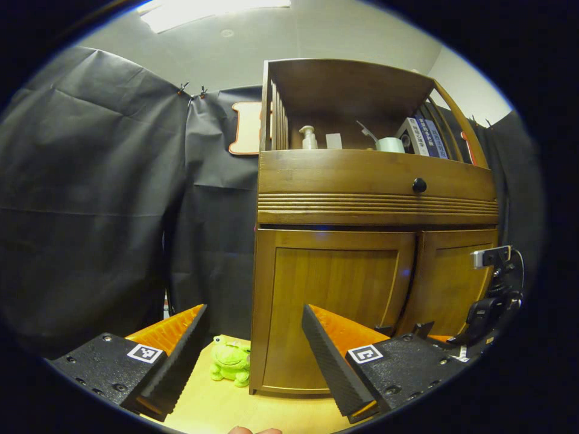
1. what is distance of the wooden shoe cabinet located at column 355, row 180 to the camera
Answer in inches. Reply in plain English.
The estimated depth of the wooden shoe cabinet located at column 355, row 180 from the camera is 11.4 in.
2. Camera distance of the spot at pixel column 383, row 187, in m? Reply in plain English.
Along the camera's viewing axis, the spot at pixel column 383, row 187 is 0.284 m out.
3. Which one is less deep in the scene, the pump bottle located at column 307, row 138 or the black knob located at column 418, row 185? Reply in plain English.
Between the pump bottle located at column 307, row 138 and the black knob located at column 418, row 185, the one more in the foreground is the black knob.
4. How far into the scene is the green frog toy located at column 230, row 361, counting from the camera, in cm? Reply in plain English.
From where the picture was taken, the green frog toy located at column 230, row 361 is about 40.9 cm away.
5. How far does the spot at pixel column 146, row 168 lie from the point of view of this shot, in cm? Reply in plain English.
The distance between the lens and the spot at pixel column 146, row 168 is 44.5 cm.
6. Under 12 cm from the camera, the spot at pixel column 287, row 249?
No.
